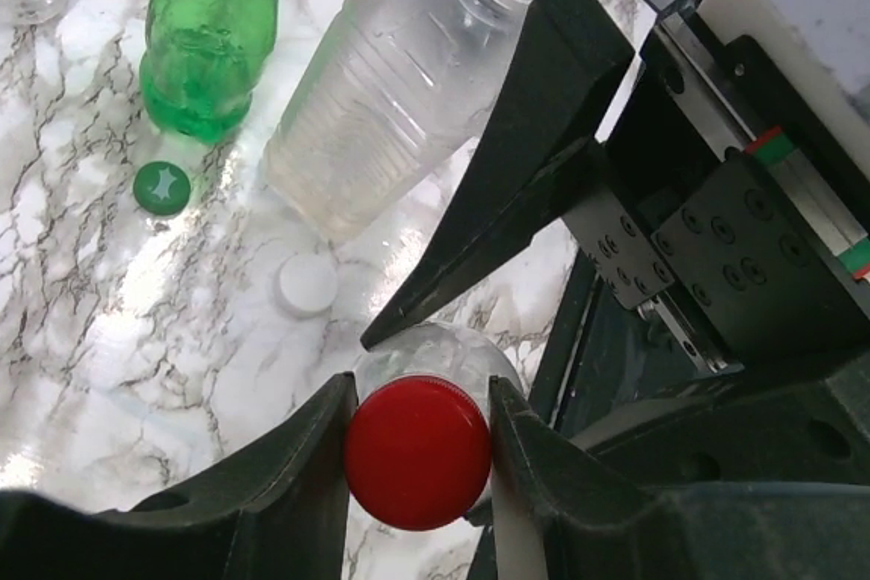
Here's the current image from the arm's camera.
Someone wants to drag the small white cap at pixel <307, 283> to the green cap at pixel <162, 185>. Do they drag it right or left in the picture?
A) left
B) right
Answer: A)
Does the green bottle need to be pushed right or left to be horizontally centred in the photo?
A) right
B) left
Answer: A)
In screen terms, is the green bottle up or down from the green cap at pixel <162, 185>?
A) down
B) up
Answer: B)
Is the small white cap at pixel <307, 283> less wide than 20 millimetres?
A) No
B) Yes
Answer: A)
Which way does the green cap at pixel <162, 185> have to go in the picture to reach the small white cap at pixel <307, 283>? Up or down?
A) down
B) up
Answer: A)
